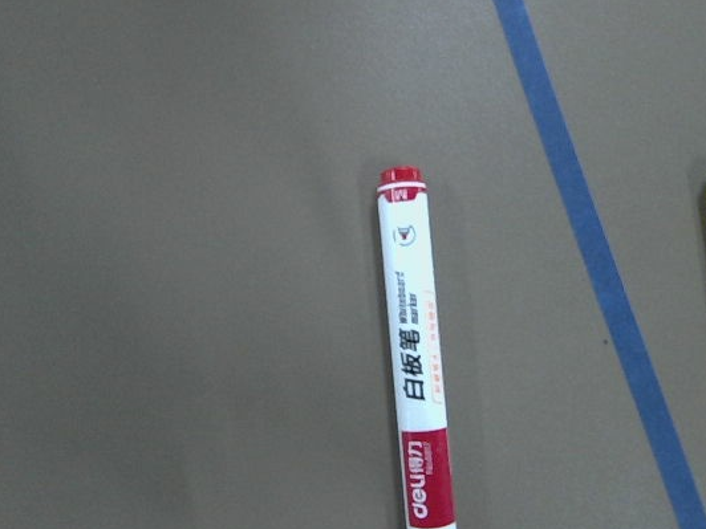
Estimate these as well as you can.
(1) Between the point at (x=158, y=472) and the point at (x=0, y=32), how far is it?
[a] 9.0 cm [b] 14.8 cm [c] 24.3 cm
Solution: b
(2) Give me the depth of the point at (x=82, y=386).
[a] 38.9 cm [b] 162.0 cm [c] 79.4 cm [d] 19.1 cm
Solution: d
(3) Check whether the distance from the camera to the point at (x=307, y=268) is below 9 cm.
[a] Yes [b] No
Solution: b
